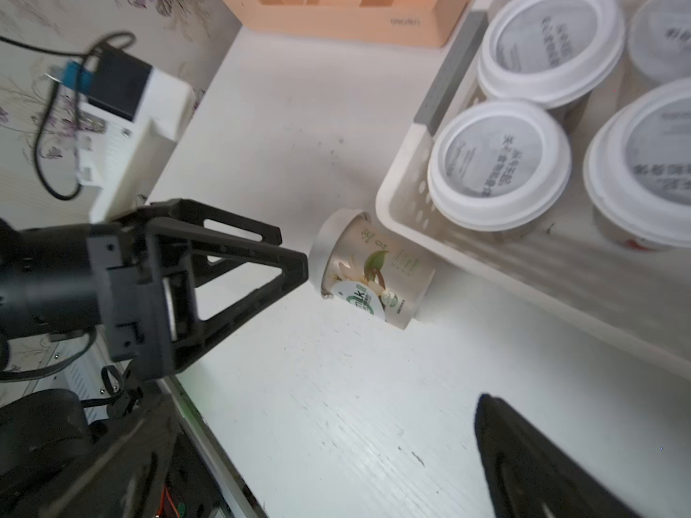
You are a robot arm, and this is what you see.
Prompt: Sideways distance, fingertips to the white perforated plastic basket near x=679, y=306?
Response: right by 7.9 inches

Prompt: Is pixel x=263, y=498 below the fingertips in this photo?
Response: yes

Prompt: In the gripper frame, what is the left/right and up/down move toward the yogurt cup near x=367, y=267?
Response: right by 1.2 inches, down by 0.9 inches

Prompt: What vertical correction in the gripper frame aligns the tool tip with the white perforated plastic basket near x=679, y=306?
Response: down by 1.0 inches

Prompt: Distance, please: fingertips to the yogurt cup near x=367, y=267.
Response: about 4.7 inches

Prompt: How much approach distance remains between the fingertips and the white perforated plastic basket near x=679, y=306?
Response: about 3.2 inches

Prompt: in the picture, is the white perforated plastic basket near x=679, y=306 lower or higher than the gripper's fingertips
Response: higher

